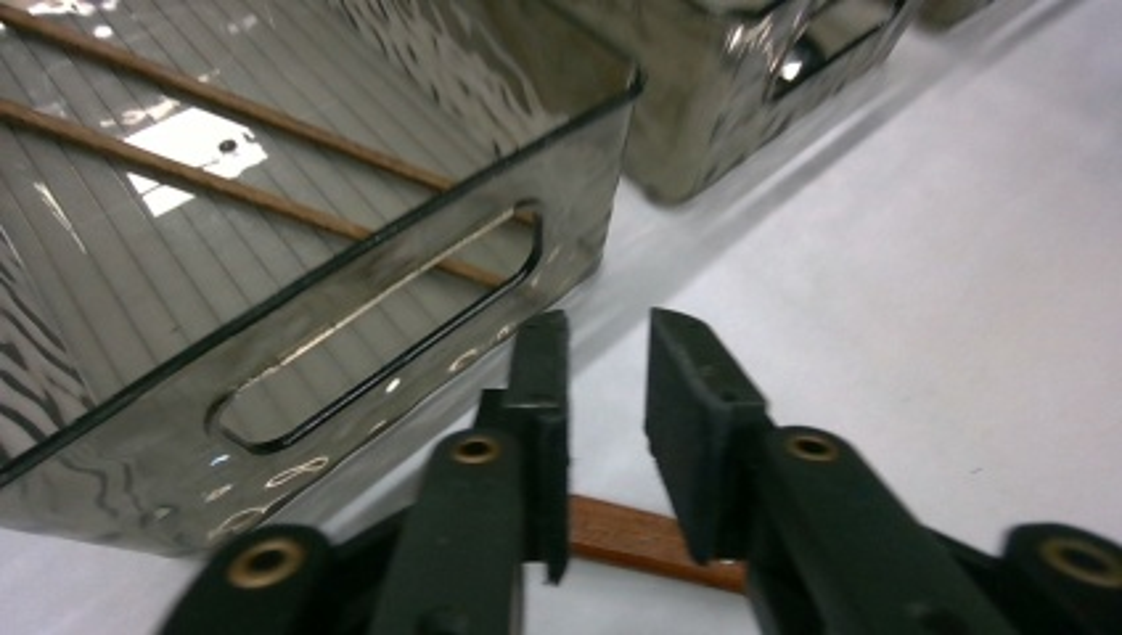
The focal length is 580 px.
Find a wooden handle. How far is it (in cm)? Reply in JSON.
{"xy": [620, 535], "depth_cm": 14.5}
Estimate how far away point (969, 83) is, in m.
0.255
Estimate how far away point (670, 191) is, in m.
0.205
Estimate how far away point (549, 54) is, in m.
0.153
